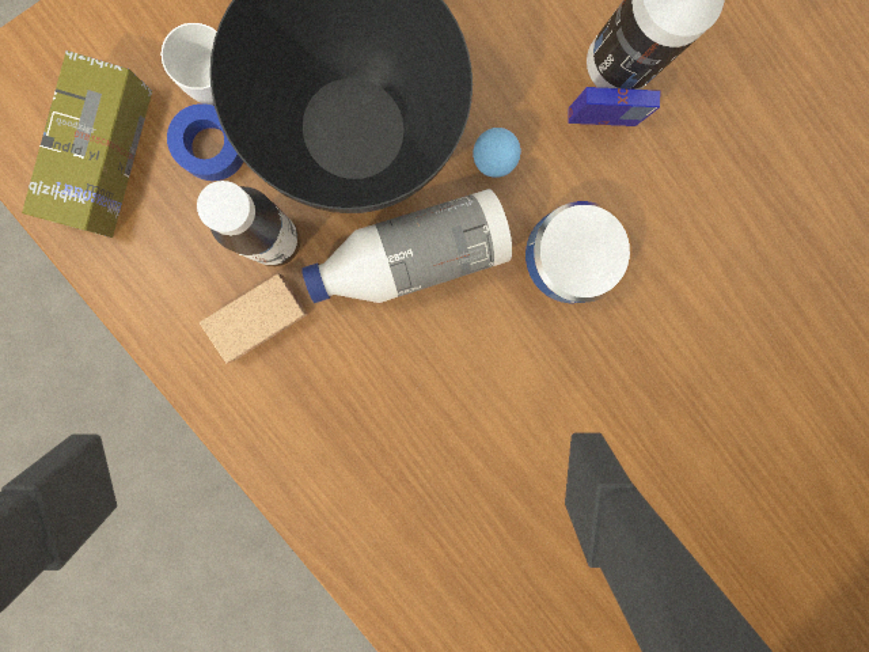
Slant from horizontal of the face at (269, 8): 75 degrees
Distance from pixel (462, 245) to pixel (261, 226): 0.146 meters
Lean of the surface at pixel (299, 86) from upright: 45 degrees
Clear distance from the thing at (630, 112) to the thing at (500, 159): 0.058 meters
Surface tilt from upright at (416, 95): 41 degrees
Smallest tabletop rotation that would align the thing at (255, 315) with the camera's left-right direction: 32 degrees
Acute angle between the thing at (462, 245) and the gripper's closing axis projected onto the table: 18 degrees
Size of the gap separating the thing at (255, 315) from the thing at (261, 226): 0.008 meters
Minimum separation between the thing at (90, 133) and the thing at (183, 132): 0.029 meters
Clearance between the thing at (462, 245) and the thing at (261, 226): 0.016 meters
